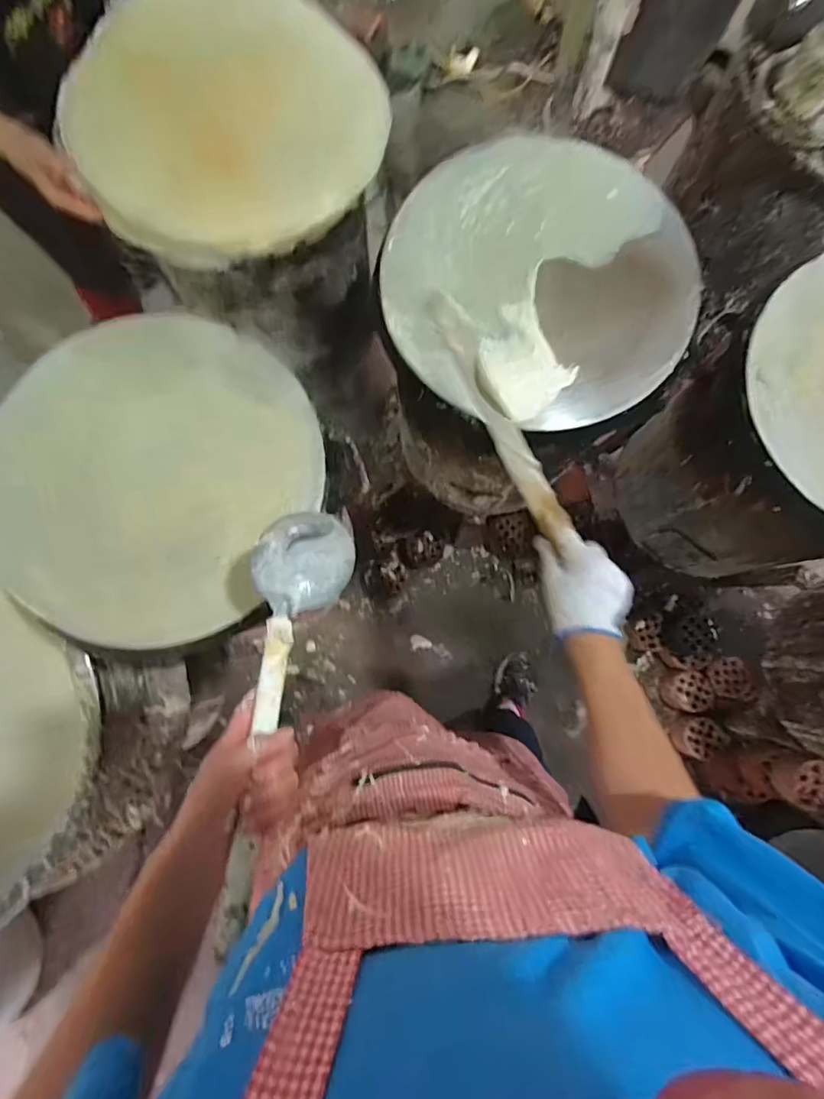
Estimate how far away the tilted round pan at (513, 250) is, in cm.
64.7
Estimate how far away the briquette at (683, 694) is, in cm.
129.5
